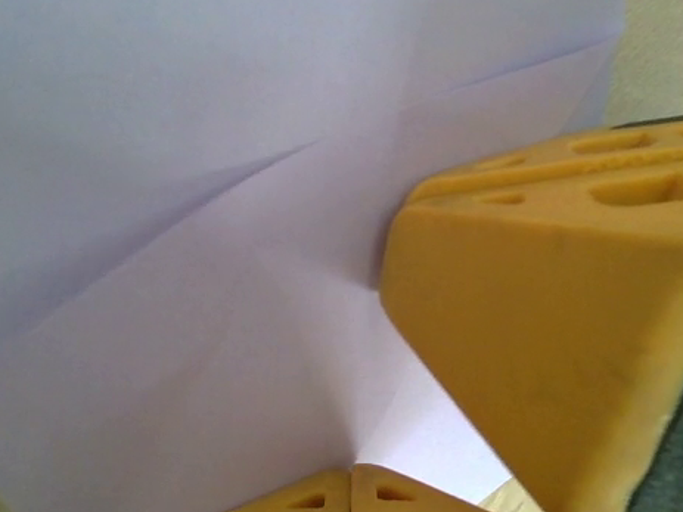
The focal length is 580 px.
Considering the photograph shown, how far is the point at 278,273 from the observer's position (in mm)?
68

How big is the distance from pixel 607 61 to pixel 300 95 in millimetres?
57

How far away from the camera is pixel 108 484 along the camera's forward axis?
0.214ft

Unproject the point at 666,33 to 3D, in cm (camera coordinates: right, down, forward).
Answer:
(5.5, -3.8, 9.9)

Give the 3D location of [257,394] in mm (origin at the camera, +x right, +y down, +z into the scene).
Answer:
(-11, 18, 74)

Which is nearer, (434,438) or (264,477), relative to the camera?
(264,477)

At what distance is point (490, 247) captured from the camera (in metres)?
0.060

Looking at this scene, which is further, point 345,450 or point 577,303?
point 345,450

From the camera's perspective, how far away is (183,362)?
0.065m

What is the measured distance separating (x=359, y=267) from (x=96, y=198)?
3.5cm

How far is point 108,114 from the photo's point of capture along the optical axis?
0.050 meters

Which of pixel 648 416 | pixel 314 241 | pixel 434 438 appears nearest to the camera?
pixel 648 416

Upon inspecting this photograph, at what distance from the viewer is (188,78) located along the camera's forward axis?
0.175 feet

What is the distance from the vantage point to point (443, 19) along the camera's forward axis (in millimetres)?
68

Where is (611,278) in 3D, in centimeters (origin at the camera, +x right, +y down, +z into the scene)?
(2.3, 0.2, 4.9)

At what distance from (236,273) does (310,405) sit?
0.085ft

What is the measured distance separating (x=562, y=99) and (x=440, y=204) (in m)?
0.034

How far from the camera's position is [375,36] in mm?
64

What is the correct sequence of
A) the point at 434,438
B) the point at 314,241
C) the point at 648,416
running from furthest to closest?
1. the point at 434,438
2. the point at 314,241
3. the point at 648,416

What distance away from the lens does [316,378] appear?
0.079m

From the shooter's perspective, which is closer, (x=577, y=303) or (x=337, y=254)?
(x=577, y=303)

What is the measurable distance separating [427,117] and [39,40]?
4.4 centimetres

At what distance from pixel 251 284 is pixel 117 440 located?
2.3 cm
